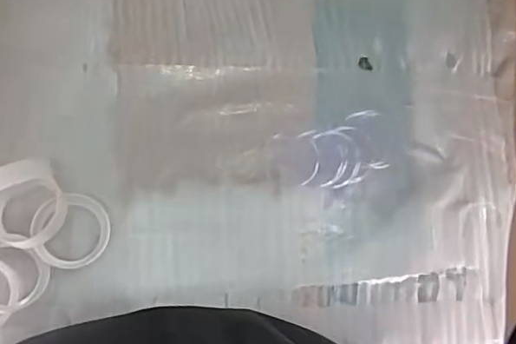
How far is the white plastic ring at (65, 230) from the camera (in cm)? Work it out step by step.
Opposite edges: (71, 192), (71, 271)
Real span ≈ 5.8 cm
Span in pixels = 271 - 192 = 79 px
Focal length ≈ 530 px
Depth = focal length · real span / span in pixels = 530 · 5.8 / 79 = 38.9 cm
